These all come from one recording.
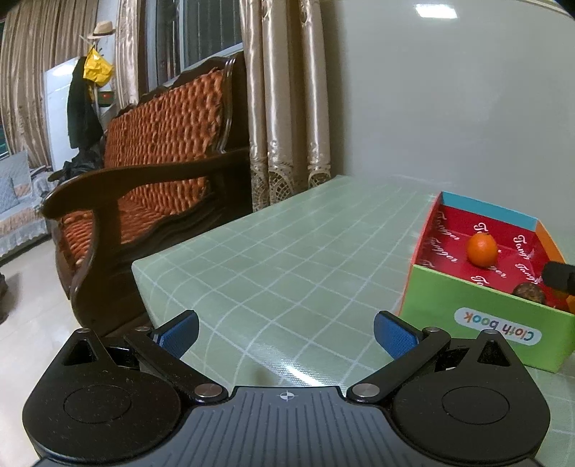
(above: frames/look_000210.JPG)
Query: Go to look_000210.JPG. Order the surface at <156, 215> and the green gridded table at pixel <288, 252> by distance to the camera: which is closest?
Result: The green gridded table at pixel <288, 252>.
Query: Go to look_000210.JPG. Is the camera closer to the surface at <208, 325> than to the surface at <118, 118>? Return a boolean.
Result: True
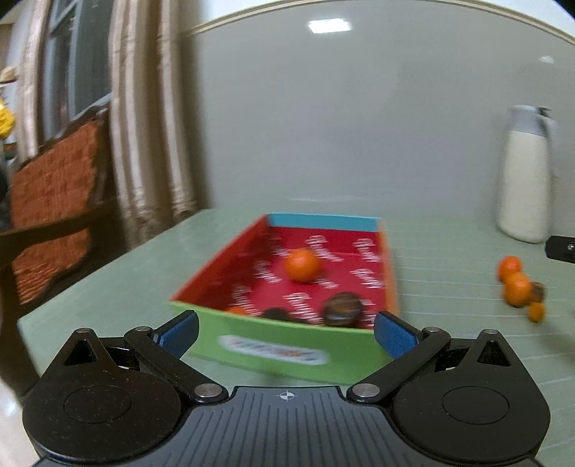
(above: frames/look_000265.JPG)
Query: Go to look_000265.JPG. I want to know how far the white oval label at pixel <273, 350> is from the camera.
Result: 17.7 cm.
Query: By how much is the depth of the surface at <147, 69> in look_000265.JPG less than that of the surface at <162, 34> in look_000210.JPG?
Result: 74.7 cm.
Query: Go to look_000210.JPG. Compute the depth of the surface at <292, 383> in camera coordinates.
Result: 16.6 cm.
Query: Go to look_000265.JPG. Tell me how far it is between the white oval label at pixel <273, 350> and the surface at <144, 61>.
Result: 74.1 cm.
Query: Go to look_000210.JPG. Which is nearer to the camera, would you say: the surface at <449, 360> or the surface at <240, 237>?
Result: The surface at <449, 360>.
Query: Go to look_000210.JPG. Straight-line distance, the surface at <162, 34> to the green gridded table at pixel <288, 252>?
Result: 195.1 cm.
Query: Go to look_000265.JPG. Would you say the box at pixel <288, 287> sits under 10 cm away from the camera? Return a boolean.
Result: False
